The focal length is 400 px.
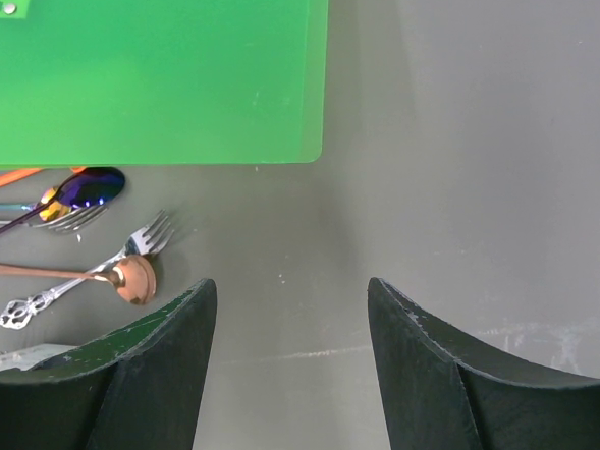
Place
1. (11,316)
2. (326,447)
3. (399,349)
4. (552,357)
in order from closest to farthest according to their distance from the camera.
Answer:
1. (399,349)
2. (552,357)
3. (326,447)
4. (11,316)

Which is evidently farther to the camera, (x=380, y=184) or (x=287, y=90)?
(x=380, y=184)

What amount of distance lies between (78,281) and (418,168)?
290mm

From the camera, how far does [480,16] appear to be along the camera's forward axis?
0.915ft

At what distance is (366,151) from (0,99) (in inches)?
9.48

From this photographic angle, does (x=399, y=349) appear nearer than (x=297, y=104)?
Yes

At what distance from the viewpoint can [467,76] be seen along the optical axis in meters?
0.28

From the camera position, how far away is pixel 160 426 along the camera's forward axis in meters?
0.09

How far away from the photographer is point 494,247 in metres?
0.27

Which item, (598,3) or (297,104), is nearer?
(297,104)

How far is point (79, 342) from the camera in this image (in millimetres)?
337

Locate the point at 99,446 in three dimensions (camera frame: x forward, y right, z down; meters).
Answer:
(0.062, -0.032, 0.035)

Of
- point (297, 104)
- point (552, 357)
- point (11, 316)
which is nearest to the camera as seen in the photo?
point (297, 104)

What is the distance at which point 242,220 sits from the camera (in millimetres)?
310

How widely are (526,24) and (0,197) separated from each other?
0.45 meters

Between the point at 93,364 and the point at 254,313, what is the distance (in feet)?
0.78

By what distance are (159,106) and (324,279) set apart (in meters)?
0.16

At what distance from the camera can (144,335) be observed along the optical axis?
0.295ft

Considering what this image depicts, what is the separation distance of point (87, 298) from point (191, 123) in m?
0.20

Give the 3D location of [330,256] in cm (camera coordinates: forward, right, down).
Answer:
(29.4, 2.3, 2.3)

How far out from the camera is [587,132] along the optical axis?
26.1 centimetres

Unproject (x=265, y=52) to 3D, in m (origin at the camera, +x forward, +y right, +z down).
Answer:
(0.229, -0.020, -0.099)

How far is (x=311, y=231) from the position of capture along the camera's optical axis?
0.978ft
